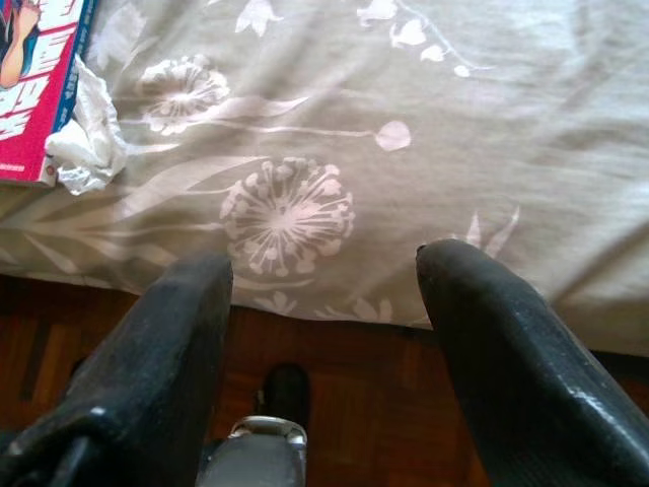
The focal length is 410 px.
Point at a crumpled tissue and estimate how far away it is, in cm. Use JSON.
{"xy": [89, 142], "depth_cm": 26.6}
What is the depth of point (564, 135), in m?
0.257
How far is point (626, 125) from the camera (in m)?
0.255
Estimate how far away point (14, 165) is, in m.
0.264
